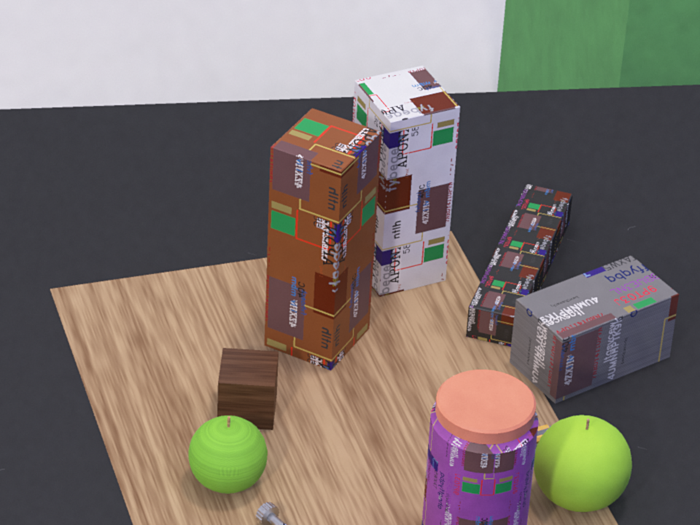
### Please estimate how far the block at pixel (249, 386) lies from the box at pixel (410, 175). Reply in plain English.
roughly 0.26 meters

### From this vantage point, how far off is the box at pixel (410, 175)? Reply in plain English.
Close to 2.37 meters.

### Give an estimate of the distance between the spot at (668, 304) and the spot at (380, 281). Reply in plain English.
Just about 0.27 meters.

